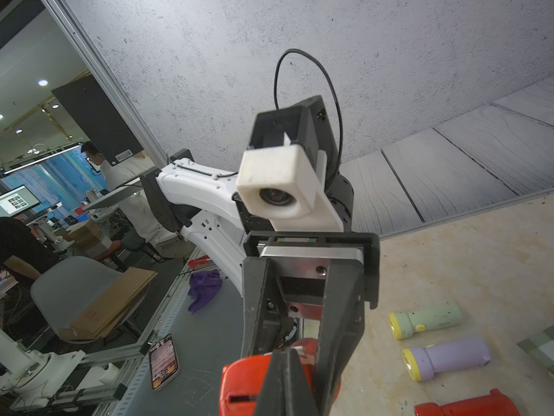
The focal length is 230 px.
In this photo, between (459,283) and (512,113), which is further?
(512,113)

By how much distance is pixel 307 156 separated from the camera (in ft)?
0.37

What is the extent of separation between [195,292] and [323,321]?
0.76 metres

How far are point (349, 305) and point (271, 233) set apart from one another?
0.254 ft

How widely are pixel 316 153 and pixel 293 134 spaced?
30mm

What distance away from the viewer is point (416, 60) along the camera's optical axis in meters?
0.51

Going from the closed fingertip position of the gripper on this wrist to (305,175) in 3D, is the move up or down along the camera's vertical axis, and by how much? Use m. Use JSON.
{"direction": "up", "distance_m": 0.070}

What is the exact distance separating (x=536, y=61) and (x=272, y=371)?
75.6cm

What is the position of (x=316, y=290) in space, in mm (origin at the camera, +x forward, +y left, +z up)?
(174, -30, -59)

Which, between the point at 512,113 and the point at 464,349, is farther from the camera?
the point at 512,113

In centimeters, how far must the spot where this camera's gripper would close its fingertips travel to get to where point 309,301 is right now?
8.8

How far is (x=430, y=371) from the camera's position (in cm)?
34.2

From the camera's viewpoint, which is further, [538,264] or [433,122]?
[433,122]

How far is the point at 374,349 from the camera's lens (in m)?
0.42

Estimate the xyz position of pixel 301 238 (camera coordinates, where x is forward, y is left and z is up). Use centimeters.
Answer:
(16.5, -1.8, -2.1)

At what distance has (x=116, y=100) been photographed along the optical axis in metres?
0.63

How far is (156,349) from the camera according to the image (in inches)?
26.77

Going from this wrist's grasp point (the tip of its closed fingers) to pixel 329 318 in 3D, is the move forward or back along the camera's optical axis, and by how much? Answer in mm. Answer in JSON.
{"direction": "forward", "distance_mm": 32}

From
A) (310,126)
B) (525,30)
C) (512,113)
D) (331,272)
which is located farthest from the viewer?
(512,113)

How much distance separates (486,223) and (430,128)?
0.812ft

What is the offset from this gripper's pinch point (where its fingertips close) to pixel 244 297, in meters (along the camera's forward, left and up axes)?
(0.056, 0.025, 0.002)

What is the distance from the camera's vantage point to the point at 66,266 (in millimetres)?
1192

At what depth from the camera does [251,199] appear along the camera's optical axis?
0.12m

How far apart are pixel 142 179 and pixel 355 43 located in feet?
1.64

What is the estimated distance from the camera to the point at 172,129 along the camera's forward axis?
0.67m

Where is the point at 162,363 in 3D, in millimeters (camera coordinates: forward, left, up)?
(624, 309, -394)

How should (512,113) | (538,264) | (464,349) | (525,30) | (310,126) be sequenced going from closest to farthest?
(310,126), (464,349), (538,264), (525,30), (512,113)
